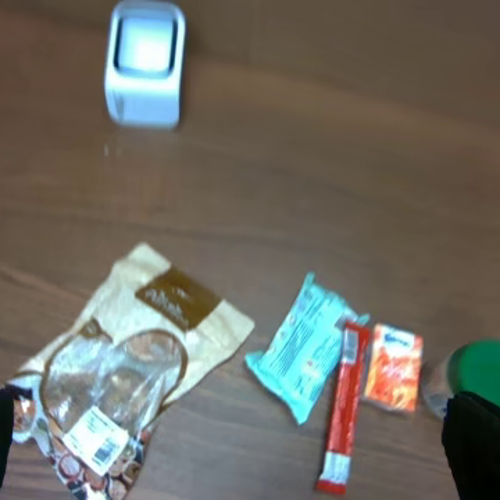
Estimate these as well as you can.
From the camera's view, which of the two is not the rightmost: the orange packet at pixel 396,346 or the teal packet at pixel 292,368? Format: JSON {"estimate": "the teal packet"}
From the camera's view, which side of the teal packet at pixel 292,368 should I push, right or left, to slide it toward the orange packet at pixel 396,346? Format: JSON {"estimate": "left"}
